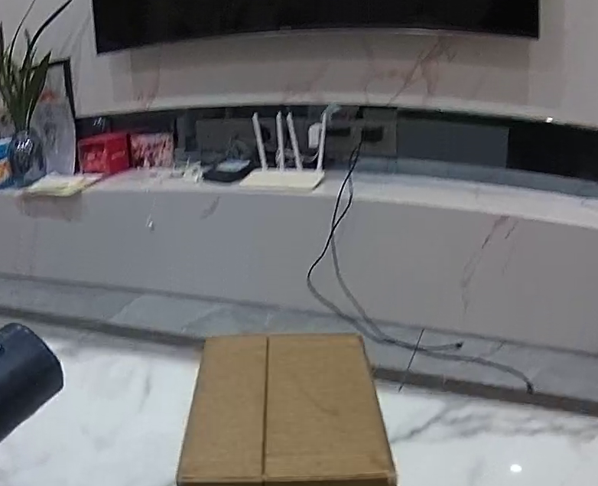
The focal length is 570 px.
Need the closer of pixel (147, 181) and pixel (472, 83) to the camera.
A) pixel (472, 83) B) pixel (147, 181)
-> A
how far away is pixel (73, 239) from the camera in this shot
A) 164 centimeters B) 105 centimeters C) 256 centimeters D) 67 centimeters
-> A
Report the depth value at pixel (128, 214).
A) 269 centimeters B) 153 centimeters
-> B
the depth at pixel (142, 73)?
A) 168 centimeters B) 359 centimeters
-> A
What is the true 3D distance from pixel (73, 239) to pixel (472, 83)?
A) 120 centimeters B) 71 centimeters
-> A
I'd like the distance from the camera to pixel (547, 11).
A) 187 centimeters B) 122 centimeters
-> B
